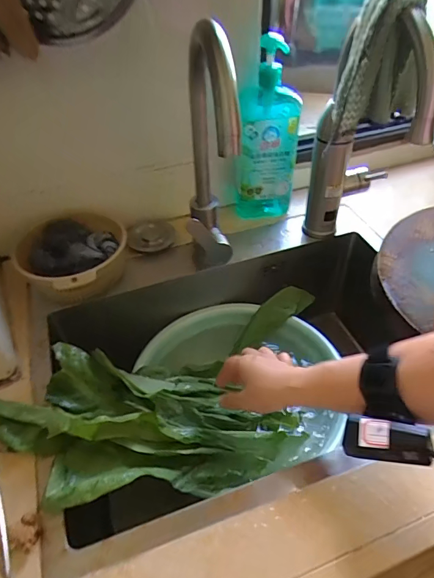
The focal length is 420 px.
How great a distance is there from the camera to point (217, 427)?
1.900 ft

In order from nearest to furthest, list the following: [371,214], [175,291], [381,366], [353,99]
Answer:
[381,366]
[353,99]
[175,291]
[371,214]

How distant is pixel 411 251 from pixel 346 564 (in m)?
0.425

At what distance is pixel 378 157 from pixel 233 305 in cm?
41.2

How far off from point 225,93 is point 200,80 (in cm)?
9.6

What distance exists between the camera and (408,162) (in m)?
0.861

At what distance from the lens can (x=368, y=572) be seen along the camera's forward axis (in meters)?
0.375

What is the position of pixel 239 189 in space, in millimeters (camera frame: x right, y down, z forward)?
(39, -172, 720)

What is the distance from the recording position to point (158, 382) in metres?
0.593

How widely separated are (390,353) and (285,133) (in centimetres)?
41.5

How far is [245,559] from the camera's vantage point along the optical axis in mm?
389

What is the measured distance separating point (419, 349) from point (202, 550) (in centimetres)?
27.4

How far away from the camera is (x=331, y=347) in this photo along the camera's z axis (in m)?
0.680

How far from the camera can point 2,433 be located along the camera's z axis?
1.557ft

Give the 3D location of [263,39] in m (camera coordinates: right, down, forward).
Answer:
(0.066, -0.355, 0.593)

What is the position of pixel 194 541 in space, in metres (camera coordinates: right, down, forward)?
(-0.021, 0.242, 0.399)

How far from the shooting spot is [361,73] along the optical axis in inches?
18.10

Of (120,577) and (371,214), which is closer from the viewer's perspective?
(120,577)

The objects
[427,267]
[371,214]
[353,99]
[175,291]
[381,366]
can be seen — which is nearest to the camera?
[381,366]

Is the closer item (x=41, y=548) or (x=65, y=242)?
(x=41, y=548)

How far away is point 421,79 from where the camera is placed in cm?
48.1

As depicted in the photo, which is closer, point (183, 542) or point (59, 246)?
point (183, 542)

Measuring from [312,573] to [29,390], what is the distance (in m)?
0.378
